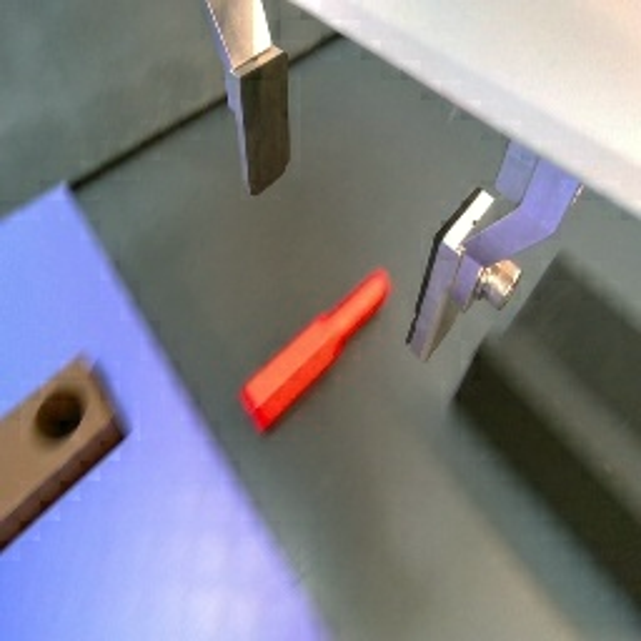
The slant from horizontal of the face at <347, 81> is 0 degrees.
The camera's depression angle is 55 degrees.
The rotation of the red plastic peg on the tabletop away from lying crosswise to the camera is 44 degrees.
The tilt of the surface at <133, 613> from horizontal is 0 degrees.
